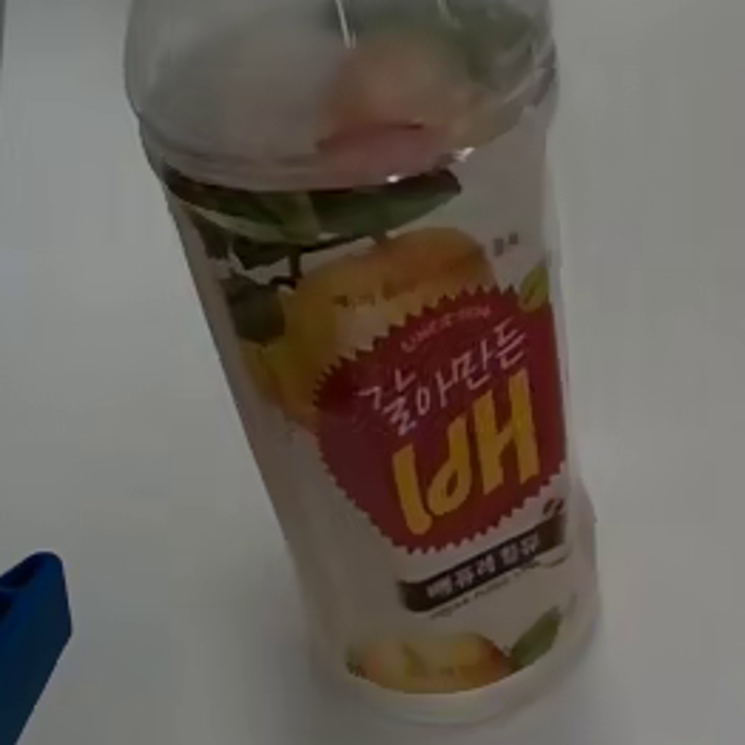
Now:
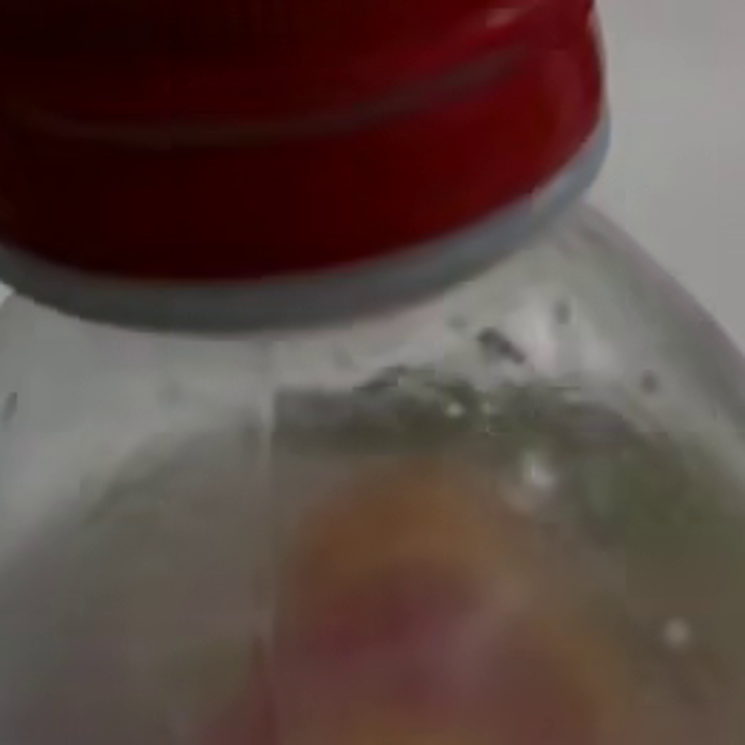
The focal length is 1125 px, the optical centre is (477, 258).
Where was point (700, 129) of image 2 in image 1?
out of view
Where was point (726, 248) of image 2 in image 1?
[685, 56]
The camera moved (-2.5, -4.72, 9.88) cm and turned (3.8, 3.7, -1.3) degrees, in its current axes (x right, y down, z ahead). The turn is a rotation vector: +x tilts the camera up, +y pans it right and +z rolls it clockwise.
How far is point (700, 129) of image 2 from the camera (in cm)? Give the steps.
Match in image 1: out of view, so can't triangulate
Estimated depth ≈ 43.5 cm
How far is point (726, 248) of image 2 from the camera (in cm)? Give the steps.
Match in image 1: (685, 56)
Lens distortion: small
Corrected for the turn = (685, 56) rotated by (-3.8, -3.7, 1.3) degrees = (613, 138)
Parallax in x = 613 - 726 = -113 px
Pixels from centre = 613 - 477 = 136 px
Depth = (focal length * move right - pixels from centre * move ahead) / parallax = (1125 * (-2.5) - 136 * 9.88) / (-113) = (-2812.5 - 1343.68) / (-113) = -4156.18 / (-113) = 36.8 cm
